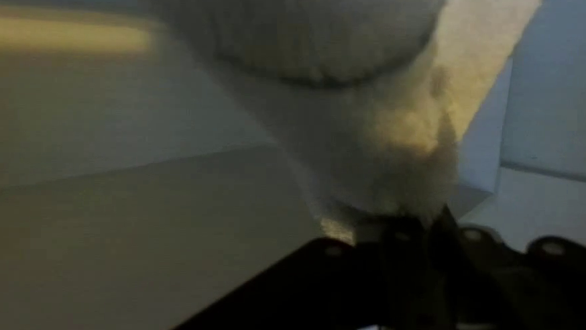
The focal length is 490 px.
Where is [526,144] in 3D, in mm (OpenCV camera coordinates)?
(403, -35, 825)

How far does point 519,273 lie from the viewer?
0.10m

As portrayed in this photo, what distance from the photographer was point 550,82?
76.4 cm

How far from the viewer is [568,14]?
71.4 cm

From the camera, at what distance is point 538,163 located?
2.688 ft

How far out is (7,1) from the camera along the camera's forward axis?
456mm

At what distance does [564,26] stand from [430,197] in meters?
0.72

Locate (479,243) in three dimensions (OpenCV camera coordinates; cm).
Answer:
(4.7, 2.0, 12.3)

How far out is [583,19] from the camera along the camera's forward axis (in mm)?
703

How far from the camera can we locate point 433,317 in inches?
3.53

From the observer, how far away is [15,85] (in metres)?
0.49

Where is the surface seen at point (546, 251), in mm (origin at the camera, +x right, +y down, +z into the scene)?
(61, 21, 116)

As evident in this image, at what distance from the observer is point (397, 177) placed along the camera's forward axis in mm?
138
